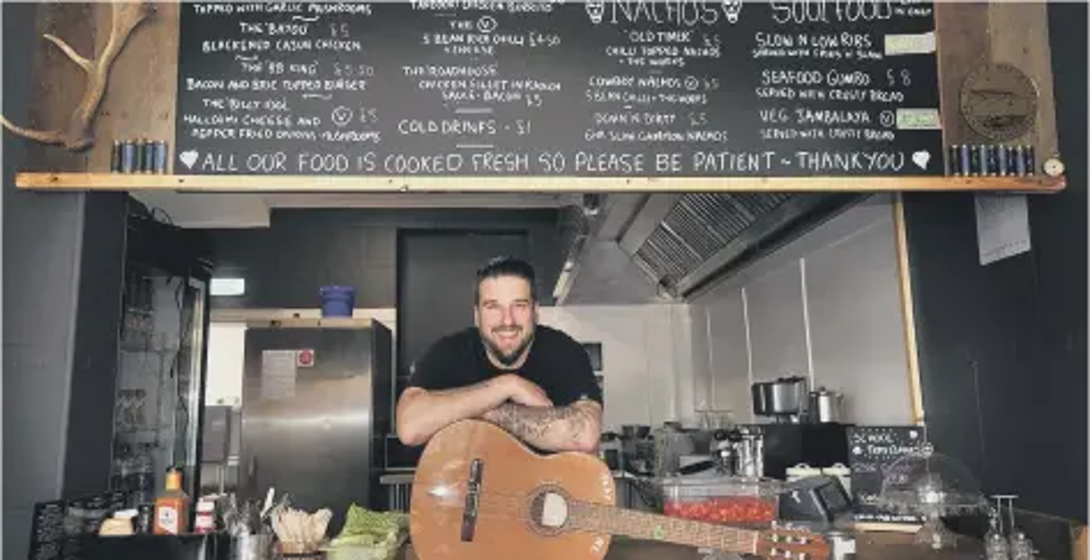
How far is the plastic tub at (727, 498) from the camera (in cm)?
225.6
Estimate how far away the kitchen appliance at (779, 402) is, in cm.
361.6
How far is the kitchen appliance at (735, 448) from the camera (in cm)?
327.0
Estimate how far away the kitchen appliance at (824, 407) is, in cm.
334.6
